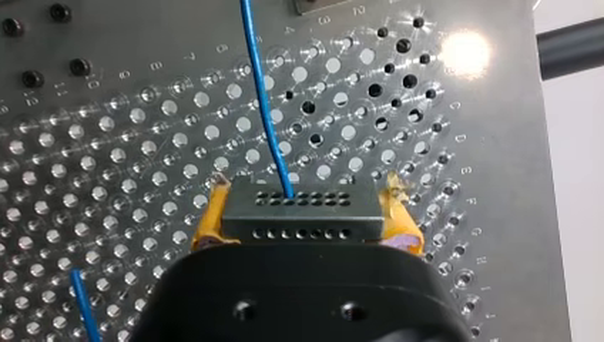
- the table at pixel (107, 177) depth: 0.268 m
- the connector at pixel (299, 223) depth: 0.110 m
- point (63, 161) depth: 0.266 m
